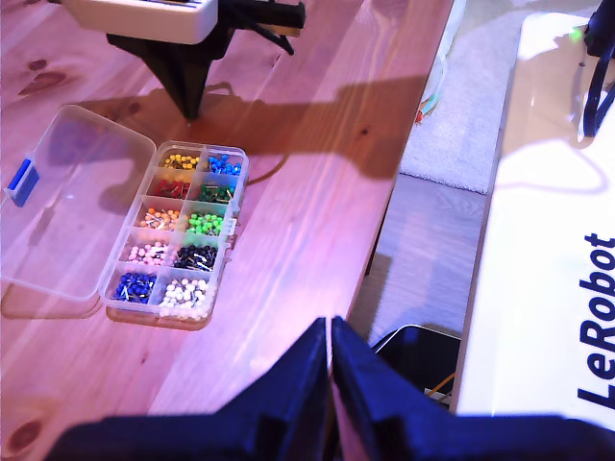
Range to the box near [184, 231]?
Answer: Around 0.285 m.
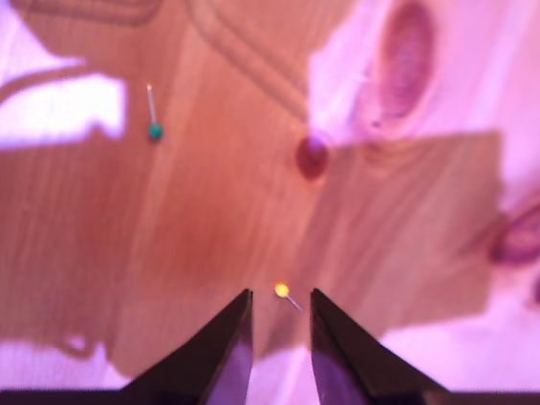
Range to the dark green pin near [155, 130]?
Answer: Around 0.123 m.
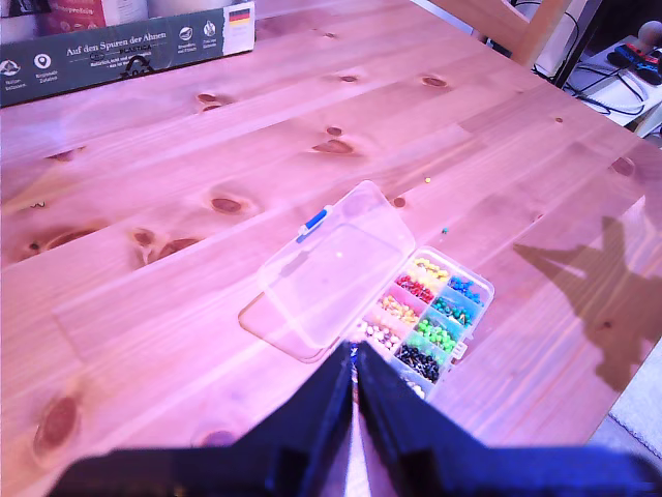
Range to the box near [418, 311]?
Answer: Around 0.326 m.
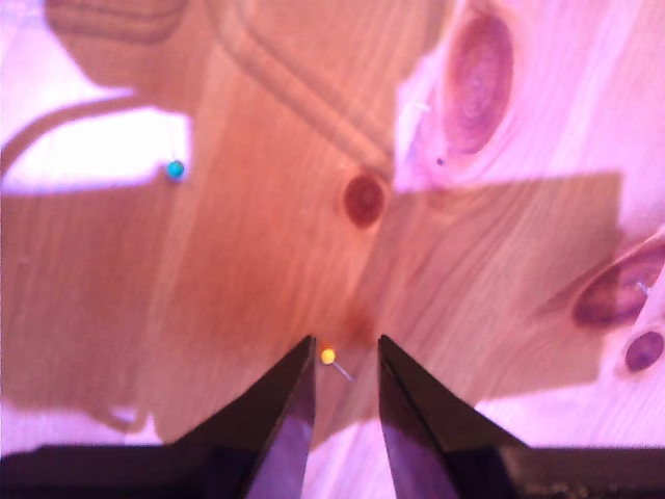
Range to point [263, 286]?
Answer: Around 0.125 m.
